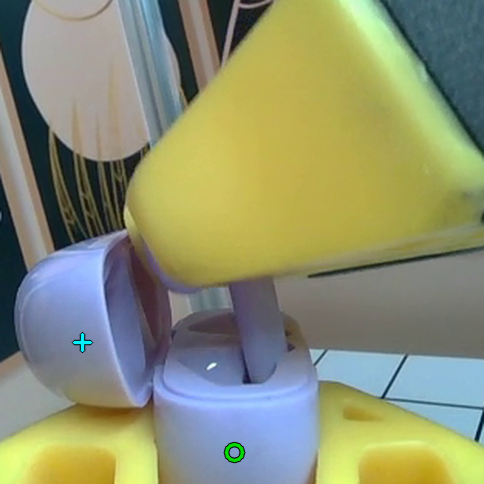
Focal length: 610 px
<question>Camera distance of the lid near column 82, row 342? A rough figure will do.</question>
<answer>The range from the camera to the lid near column 82, row 342 is 7cm.</answer>
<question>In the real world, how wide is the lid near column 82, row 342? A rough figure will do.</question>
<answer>To grasp the lid near column 82, row 342, the gripper must open about 2cm.</answer>
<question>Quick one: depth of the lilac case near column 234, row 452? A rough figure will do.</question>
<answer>The lilac case near column 234, row 452 appears at a camera distance of 7cm.</answer>
